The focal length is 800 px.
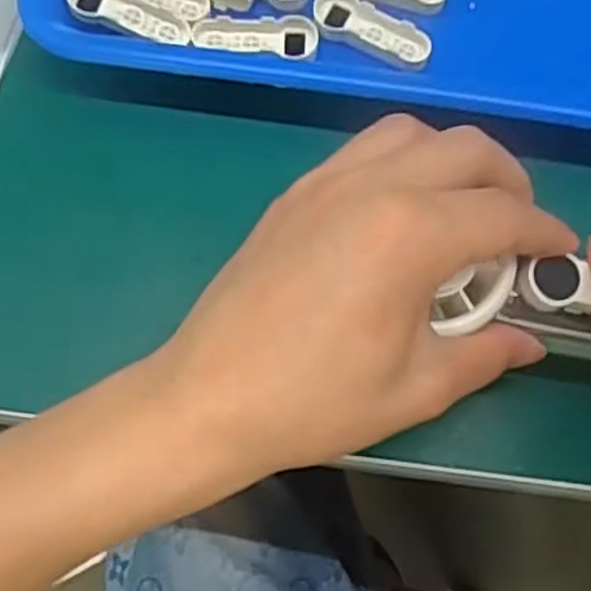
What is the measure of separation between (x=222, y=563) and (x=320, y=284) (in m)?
0.30

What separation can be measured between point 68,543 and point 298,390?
72 millimetres

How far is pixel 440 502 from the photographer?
986 mm

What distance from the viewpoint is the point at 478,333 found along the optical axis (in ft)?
0.82

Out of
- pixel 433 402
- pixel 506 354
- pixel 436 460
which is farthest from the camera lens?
pixel 436 460

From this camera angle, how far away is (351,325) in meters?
0.21

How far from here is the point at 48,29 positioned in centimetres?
31.3

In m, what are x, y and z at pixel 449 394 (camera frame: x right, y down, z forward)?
(0.045, 0.029, 0.234)

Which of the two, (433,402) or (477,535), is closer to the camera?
(433,402)

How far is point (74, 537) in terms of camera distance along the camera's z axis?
0.20 meters

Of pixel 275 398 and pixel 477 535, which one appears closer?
pixel 275 398

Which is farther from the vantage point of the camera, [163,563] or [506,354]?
[163,563]

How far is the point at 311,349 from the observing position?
209mm

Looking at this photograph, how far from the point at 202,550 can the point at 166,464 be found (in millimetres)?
274

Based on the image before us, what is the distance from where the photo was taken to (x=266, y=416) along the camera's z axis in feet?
0.69

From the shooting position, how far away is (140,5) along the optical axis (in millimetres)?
335

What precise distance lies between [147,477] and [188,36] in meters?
0.20

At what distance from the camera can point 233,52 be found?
13.06 inches

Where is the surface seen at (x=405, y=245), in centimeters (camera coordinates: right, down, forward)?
(2.8, -1.3, 20.8)

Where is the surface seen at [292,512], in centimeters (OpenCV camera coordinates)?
(-0.2, 13.5, 49.0)

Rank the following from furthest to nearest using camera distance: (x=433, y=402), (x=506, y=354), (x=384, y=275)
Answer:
1. (x=506, y=354)
2. (x=433, y=402)
3. (x=384, y=275)

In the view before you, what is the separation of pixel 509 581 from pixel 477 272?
2.650 ft

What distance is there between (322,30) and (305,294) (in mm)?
164
